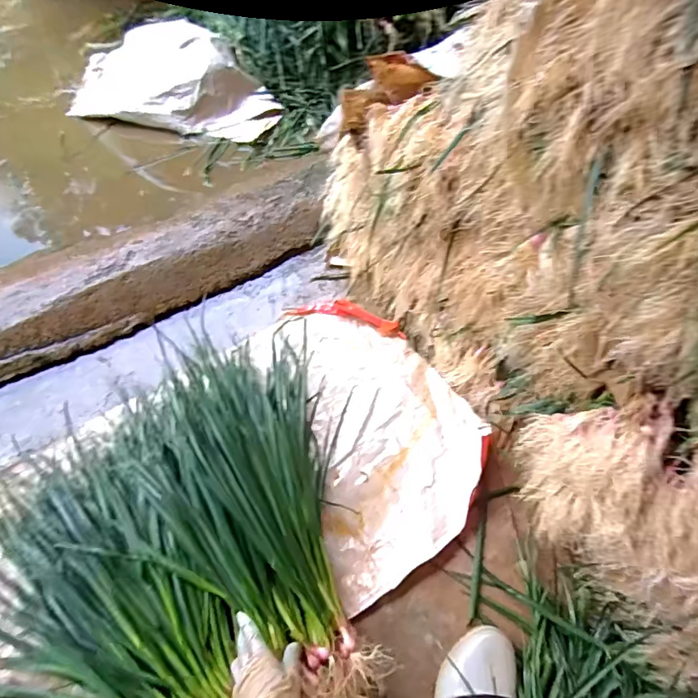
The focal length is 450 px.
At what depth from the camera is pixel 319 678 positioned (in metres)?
0.577

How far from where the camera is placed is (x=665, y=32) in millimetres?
420

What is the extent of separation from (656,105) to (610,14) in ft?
0.341

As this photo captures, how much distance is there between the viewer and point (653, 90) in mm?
436

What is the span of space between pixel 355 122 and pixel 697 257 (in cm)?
69.7

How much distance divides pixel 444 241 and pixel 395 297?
21.9 cm

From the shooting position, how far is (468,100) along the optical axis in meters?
0.649

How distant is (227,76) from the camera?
4.306 feet

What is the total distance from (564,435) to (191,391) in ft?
1.860

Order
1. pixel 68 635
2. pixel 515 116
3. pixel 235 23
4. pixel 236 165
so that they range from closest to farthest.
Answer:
1. pixel 515 116
2. pixel 68 635
3. pixel 236 165
4. pixel 235 23

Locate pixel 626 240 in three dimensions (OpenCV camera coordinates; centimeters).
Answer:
(28.5, -11.2, 46.5)

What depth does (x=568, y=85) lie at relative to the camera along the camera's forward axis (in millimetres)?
488

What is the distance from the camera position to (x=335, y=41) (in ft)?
4.429

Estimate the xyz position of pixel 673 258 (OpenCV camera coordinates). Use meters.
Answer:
(0.306, -0.086, 0.428)

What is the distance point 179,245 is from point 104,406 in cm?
37.7

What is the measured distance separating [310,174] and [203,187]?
0.947 feet

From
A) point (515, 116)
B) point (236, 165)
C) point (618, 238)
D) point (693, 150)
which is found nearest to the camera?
point (693, 150)

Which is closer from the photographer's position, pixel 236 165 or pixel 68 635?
pixel 68 635

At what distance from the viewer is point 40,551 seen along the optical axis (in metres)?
0.701

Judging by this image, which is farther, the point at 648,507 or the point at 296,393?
the point at 296,393

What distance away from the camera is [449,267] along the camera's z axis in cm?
75.2

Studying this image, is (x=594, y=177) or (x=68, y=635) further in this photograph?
(x=68, y=635)

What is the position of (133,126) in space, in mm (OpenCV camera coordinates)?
(-639, -661, 1345)
